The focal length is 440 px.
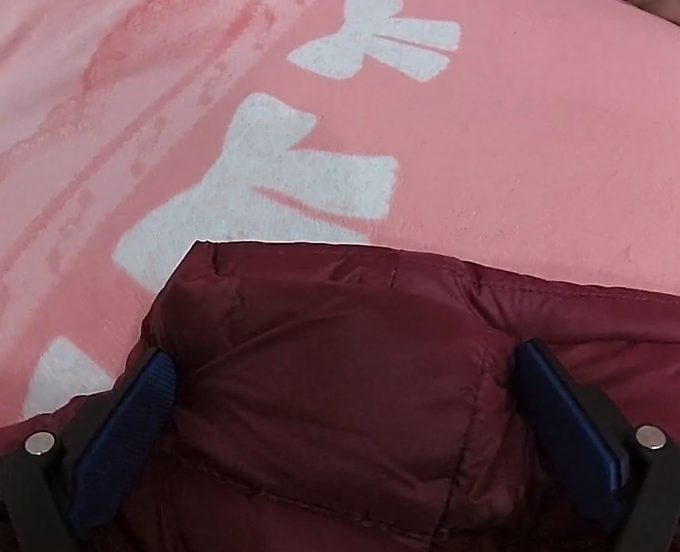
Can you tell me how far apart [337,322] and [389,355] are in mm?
15

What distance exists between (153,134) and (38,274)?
92mm

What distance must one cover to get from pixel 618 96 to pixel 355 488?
27.0 centimetres

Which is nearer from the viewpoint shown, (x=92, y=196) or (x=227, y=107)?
(x=92, y=196)

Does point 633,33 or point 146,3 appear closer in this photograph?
point 146,3

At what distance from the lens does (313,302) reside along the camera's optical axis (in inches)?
4.45

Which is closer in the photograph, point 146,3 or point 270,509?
point 270,509

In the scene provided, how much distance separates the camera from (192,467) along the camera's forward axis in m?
0.106

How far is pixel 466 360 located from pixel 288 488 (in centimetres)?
5.3

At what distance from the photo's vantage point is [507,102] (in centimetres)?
21.6

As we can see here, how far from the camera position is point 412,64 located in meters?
0.232

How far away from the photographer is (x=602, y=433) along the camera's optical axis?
0.236 feet

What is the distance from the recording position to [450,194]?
7.00 inches

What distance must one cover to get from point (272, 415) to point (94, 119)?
0.200 metres

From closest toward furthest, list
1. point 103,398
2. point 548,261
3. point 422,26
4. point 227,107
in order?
point 103,398, point 548,261, point 227,107, point 422,26

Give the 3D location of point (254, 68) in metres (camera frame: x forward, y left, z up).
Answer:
(0.225, 0.049, 0.116)

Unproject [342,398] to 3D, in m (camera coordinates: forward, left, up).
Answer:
(0.099, -0.001, -0.028)

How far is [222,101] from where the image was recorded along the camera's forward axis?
20.9cm

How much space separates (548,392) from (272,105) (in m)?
0.180

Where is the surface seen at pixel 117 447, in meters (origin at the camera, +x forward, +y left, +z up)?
(0.080, 0.047, -0.038)

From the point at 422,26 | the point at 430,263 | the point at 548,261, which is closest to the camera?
the point at 430,263

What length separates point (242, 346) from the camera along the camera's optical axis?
11.1 cm

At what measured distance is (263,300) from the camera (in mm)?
116
